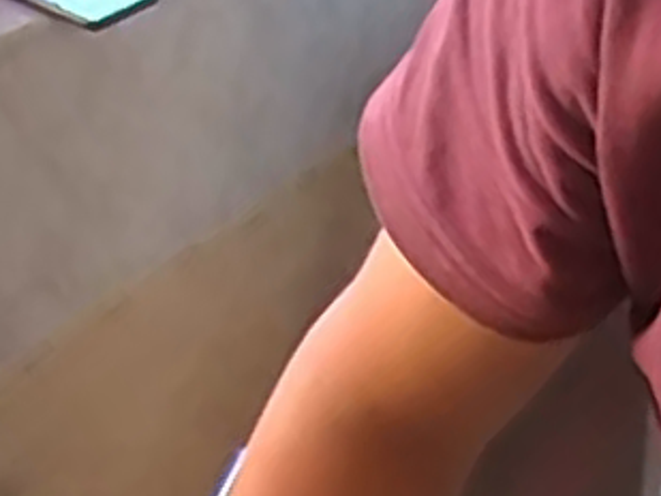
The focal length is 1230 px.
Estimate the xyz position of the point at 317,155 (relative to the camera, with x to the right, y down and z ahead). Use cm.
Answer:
(-1.4, -10.0, 131.7)

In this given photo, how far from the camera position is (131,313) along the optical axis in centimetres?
118.1

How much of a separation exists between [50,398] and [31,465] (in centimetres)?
6.4

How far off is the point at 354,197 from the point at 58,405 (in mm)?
415

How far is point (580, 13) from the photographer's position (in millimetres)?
300

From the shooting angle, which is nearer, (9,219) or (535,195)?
(535,195)

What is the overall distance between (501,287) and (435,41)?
78 mm

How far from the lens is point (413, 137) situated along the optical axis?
0.382m

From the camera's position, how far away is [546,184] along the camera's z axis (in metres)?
0.336

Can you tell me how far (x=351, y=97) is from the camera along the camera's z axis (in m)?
1.335

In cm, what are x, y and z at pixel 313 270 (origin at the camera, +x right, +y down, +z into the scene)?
(-1.9, 2.5, 137.3)

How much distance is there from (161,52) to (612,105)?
2.610 feet

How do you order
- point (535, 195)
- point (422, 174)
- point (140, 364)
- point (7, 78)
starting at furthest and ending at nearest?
point (140, 364) > point (7, 78) > point (422, 174) > point (535, 195)

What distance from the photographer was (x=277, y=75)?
3.979 ft

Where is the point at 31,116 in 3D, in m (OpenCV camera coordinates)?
(-0.234, -0.103, 0.968)

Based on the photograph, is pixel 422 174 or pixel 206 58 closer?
pixel 422 174

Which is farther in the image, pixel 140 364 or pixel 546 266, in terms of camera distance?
pixel 140 364

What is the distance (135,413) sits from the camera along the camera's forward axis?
1.227 metres

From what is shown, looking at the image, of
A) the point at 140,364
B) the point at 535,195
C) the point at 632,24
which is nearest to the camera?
the point at 632,24

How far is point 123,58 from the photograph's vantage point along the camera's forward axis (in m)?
1.018

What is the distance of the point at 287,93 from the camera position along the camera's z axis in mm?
1238

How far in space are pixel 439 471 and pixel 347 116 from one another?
905 millimetres

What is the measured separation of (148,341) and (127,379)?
0.042m
